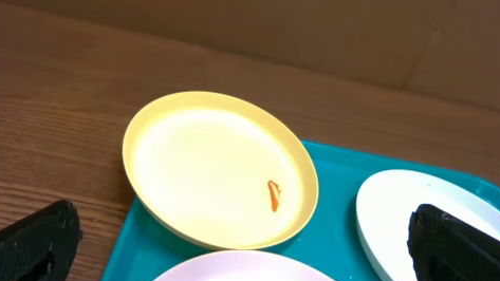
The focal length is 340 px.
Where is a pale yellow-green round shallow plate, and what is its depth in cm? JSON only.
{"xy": [220, 170], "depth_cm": 33.4}
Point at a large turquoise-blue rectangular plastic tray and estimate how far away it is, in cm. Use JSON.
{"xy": [150, 249], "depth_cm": 25.8}
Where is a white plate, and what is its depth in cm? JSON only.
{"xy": [394, 190], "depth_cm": 36.1}
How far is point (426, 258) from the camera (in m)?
0.087
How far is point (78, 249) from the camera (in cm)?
24.7
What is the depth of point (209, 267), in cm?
23.4
